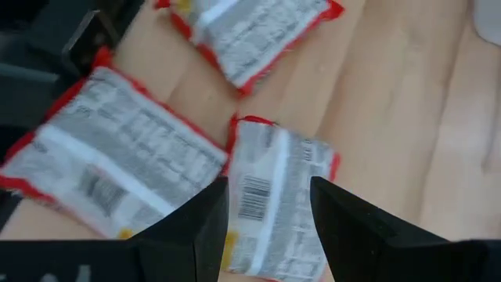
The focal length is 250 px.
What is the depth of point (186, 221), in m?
0.066
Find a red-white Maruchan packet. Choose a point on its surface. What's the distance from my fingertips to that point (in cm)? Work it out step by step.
Where the fingertips would meet: pixel (272, 185), depth ≈ 10.9 cm
Red-white Maruchan packet: pixel (115, 161), depth ≈ 15.7 cm
Ahead = object depth - fingertip depth = 15.7 - 10.9 = 4.8 cm
Right of the fingertips ≈ -9.3 cm
Down from the fingertips ≈ -0.6 cm
Distance = √(ahead² + right² + down²) = √(4.8² + (-9.3)² + (-0.6)²) = 10.5 cm
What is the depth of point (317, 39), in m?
0.263
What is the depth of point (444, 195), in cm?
27.7
